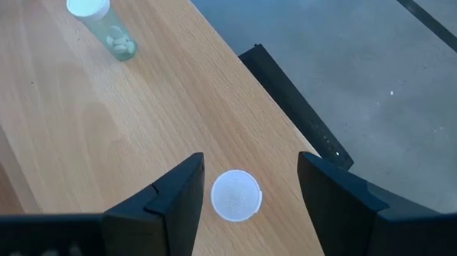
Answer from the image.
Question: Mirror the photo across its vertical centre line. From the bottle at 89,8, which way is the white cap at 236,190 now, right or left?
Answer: left

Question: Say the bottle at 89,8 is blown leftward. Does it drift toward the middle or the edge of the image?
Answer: the edge

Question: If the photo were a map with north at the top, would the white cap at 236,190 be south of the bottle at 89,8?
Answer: yes

